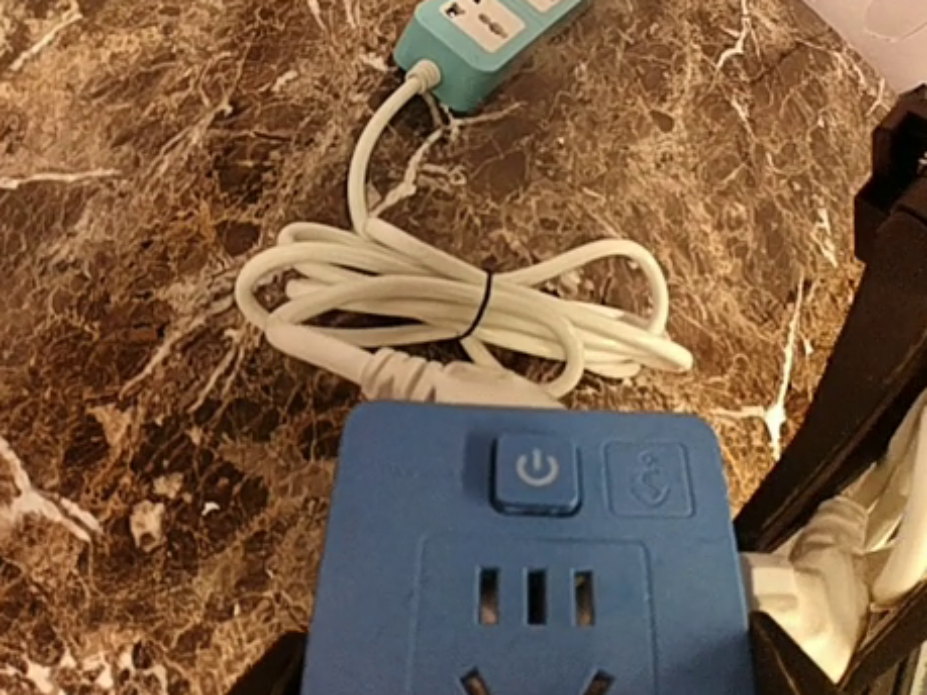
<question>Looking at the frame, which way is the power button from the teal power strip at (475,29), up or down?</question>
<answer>down</answer>
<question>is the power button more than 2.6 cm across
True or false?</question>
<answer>false</answer>
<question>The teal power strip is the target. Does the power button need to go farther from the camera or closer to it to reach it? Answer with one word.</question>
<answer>farther</answer>
